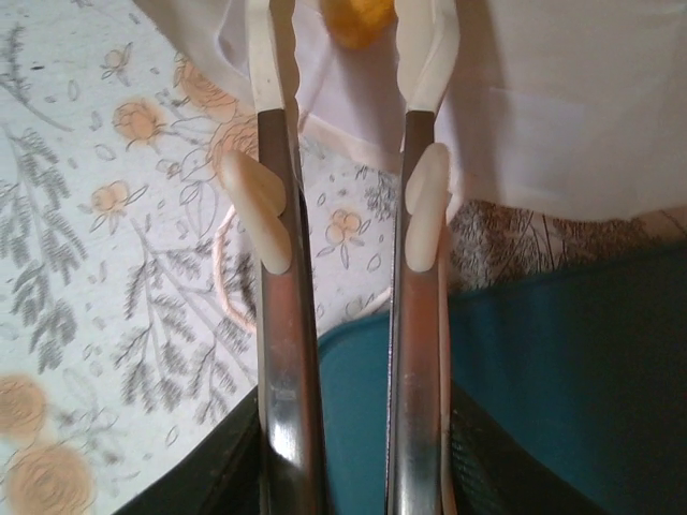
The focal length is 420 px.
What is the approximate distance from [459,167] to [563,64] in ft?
0.228

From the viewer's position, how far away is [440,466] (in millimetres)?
66

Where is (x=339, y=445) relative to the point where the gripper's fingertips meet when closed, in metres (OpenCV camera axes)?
(-0.005, 0.054, 0.099)

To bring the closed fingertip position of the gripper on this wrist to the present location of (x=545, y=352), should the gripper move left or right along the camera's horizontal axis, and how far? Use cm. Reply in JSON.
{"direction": "right", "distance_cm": 9.3}

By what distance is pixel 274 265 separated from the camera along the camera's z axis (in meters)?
0.079

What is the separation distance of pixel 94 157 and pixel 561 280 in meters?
0.223

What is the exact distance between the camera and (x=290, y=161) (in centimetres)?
8.5

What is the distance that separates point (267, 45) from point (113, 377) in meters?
0.169

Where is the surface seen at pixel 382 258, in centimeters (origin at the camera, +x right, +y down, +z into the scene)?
(1.8, -0.2, 19.6)

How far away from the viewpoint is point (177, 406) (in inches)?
7.62

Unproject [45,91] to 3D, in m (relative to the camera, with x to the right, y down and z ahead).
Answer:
(-0.134, -0.076, 0.186)

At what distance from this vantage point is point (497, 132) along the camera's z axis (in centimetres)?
19.6

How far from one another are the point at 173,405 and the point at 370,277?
0.110 metres

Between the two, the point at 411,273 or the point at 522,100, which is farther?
the point at 522,100

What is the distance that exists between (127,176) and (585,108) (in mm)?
216

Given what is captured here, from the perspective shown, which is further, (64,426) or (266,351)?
(64,426)

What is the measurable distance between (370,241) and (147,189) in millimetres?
105

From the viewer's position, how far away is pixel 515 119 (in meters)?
0.196

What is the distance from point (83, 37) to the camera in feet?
0.609

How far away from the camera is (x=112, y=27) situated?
18.6 centimetres

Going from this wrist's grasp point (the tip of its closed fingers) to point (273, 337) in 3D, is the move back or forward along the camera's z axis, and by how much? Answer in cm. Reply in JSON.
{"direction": "back", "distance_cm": 1.9}

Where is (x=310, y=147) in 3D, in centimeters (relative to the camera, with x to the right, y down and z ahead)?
(-1.6, -5.3, 19.3)

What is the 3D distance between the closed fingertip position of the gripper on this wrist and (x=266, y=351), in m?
0.030

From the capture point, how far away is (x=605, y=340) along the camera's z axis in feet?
0.653

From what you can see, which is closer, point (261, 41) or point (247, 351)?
point (261, 41)
